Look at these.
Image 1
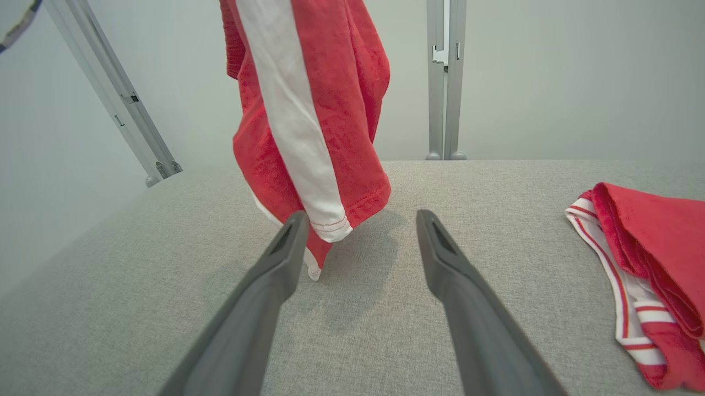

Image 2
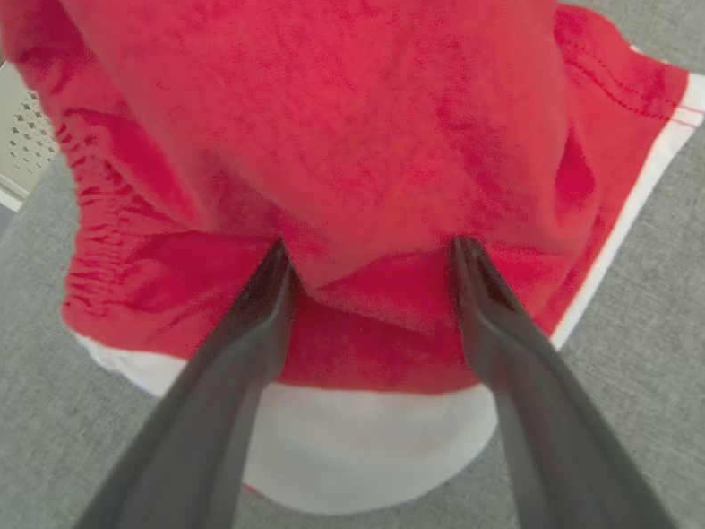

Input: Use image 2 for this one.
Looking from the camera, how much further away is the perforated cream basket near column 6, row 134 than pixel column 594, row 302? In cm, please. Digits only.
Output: 28.5
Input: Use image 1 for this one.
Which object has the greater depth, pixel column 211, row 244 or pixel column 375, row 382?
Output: pixel column 211, row 244
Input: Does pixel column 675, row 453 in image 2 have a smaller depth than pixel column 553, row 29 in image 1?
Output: Yes
